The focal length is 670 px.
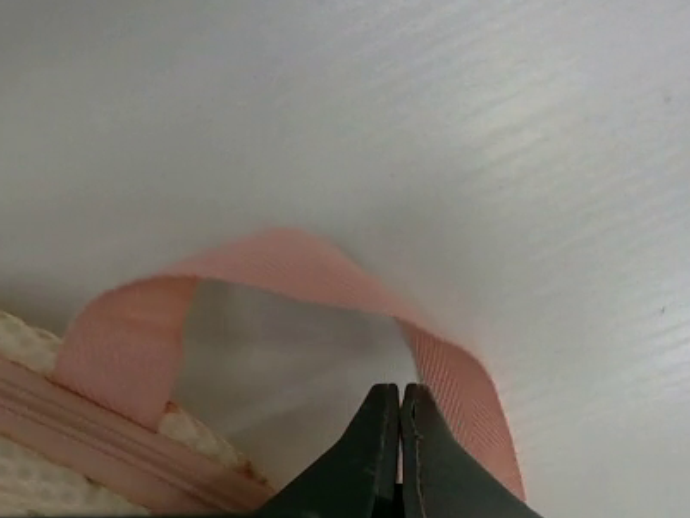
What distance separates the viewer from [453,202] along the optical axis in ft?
0.51

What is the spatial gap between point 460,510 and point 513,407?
0.10m

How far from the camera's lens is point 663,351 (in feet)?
0.53

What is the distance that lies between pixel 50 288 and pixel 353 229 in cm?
7.4

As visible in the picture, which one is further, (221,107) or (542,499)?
(542,499)

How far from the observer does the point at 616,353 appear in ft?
0.53

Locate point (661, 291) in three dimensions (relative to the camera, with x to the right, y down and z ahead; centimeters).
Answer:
(7.7, 0.8, 15.7)

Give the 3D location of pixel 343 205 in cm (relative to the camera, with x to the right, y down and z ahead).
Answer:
(0.0, -1.2, 15.6)

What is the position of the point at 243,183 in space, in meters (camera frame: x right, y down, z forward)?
(-0.023, -0.017, 0.156)

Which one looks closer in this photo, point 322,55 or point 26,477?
point 26,477

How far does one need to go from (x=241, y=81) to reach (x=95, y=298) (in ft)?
0.20

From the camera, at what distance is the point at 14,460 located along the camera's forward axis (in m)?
0.13

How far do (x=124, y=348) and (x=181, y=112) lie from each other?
0.05 m

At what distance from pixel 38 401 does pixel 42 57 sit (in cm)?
7.4

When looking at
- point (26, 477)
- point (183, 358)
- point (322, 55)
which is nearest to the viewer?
point (26, 477)

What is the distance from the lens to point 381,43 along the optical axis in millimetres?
147

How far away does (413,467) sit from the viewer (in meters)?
0.10

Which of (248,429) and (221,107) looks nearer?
(221,107)

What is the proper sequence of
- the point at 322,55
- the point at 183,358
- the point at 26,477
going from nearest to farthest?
the point at 26,477 < the point at 322,55 < the point at 183,358

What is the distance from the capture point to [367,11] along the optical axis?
14.6 cm

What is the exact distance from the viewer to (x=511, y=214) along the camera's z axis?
0.507 ft

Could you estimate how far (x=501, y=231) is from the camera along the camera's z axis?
156mm

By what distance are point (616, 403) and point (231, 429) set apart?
0.327 ft
